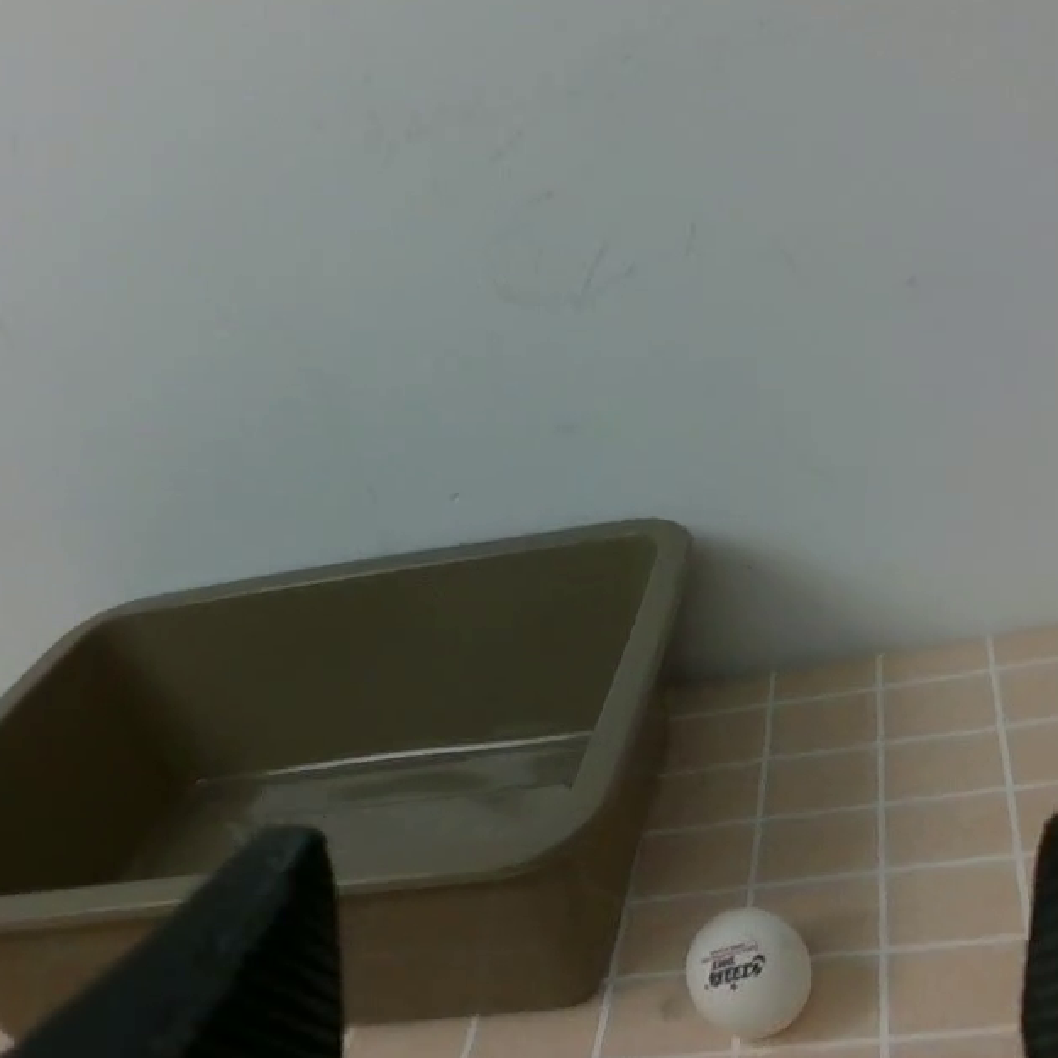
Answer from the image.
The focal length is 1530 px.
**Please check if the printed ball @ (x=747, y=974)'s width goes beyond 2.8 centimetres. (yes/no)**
yes

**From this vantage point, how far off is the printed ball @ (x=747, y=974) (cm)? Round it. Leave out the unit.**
48

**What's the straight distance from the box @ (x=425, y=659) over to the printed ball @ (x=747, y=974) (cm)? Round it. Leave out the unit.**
26

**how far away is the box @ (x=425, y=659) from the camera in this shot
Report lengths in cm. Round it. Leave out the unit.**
69

